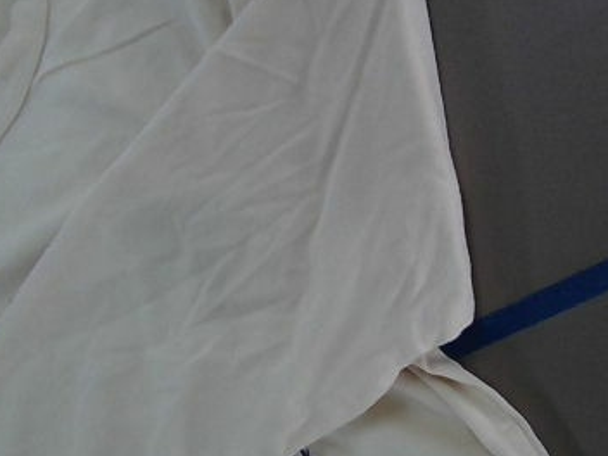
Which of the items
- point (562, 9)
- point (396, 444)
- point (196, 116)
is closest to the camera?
point (562, 9)

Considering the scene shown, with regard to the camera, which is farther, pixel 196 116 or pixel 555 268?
pixel 196 116

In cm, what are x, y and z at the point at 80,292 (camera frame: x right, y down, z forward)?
(-9.2, 2.7, 34.4)

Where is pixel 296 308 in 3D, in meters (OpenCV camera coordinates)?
(-0.003, 0.029, 0.293)

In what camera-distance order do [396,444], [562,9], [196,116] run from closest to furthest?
1. [562,9]
2. [396,444]
3. [196,116]

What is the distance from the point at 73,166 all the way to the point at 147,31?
0.066 meters

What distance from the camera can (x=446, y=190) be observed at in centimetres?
26.7

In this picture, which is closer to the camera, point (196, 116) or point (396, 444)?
point (396, 444)

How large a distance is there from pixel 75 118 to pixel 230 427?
0.484 ft

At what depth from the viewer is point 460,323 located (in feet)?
0.874

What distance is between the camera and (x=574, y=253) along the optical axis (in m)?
0.263

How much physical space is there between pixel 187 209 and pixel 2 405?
5.13 inches

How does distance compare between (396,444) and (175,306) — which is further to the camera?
(175,306)

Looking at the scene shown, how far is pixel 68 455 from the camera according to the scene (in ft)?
1.145

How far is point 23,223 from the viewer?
14.43 inches

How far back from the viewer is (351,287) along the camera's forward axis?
0.281m

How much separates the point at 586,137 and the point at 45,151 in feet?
0.750

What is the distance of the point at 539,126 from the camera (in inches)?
10.51

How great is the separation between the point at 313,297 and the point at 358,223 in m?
0.032

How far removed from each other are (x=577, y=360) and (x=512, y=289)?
3.3cm

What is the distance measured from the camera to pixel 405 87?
0.273 metres

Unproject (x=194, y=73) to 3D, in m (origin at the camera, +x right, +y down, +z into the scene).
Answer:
(-0.041, -0.059, 0.313)

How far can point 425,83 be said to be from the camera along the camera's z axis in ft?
0.885
